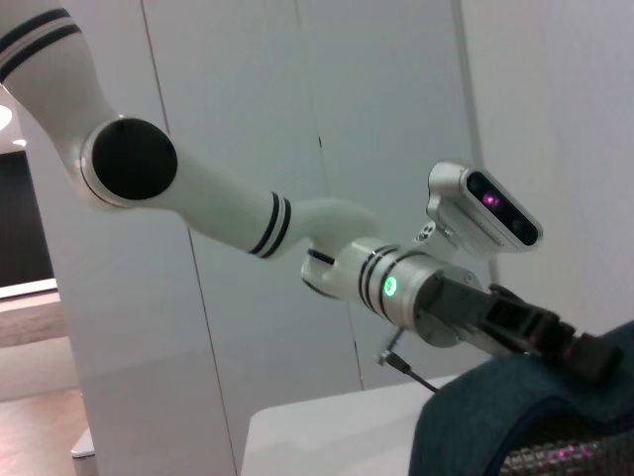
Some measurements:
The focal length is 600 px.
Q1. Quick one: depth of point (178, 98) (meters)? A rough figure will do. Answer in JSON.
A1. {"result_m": 1.5}

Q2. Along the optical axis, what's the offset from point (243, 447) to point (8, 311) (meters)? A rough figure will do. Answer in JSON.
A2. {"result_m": 2.6}

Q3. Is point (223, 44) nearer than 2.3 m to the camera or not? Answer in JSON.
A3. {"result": true}

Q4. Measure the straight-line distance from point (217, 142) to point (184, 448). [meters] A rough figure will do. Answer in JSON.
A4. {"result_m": 0.8}

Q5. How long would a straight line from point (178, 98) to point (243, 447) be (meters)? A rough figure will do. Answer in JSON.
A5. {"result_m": 0.9}

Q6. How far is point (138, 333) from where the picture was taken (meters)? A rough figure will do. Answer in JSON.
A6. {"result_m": 1.6}

